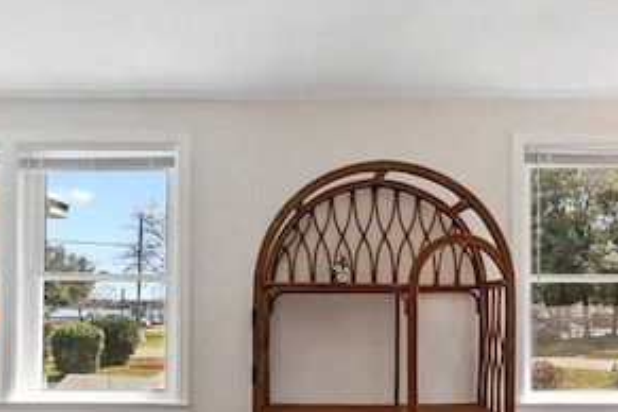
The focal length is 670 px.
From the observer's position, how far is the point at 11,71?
361cm

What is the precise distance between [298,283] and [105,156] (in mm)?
1389

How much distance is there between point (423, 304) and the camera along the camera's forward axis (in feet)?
12.1

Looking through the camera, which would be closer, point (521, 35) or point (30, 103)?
point (521, 35)

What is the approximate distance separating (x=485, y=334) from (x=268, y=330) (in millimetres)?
1172

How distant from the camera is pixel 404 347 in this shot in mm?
3612

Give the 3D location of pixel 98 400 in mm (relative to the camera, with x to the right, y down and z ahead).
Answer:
(-1185, 1107, 3749)

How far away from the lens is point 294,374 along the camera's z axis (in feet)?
12.0

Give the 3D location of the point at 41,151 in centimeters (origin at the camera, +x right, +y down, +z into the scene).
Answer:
(-150, -28, 396)

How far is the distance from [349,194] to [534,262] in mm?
1146

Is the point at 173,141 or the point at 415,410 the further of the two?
the point at 173,141

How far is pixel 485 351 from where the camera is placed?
3526 millimetres

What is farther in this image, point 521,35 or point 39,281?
point 39,281

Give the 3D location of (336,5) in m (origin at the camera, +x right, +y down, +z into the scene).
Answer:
(0.12, -0.77, 2.76)

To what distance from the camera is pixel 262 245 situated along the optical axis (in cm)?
348

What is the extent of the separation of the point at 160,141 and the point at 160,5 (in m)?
1.20

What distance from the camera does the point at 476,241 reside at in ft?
10.6

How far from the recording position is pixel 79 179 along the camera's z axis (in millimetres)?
4004

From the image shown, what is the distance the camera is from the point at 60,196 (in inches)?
157

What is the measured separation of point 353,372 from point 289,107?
5.02 feet

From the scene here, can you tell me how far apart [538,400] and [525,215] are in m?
1.06
